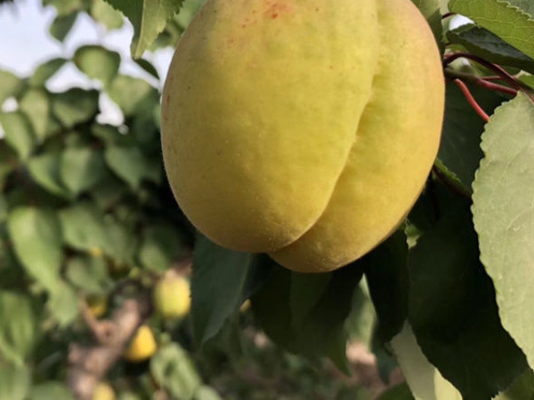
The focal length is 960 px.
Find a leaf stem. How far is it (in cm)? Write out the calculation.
Pixel: (471, 100)
Endpoints: (455, 78), (487, 122)
Apparent size = √((487 − 455)² + (122 − 78)²) = 54 px
Physical size ≈ 1.0 cm
Depth = focal length × physical size ÷ apparent size = 960 × 1.0 ÷ 54 = 17.8 cm
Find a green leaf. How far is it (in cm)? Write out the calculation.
Pixel: (389, 283)
Endpoints: (388, 341), (389, 236)
Apparent size = √((389 − 388)² + (341 − 236)²) = 105 px
Physical size ≈ 1.9 cm
Depth = focal length × physical size ÷ apparent size = 960 × 1.9 ÷ 105 = 17.4 cm
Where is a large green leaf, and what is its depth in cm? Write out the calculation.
Pixel: (222, 284)
Endpoints: (194, 339), (238, 253)
Apparent size = √((238 − 194)² + (339 − 253)²) = 97 px
Physical size ≈ 2.0 cm
Depth = focal length × physical size ÷ apparent size = 960 × 2.0 ÷ 97 = 19.8 cm
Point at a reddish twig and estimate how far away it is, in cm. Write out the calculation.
Pixel: (487, 66)
Endpoints: (447, 55), (530, 88)
Apparent size = √((530 − 447)² + (88 − 55)²) = 89 px
Physical size ≈ 1.6 cm
Depth = focal length × physical size ÷ apparent size = 960 × 1.6 ÷ 89 = 17.3 cm
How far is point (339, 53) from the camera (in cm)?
14.7
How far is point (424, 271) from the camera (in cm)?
17.5
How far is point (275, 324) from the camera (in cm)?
20.6
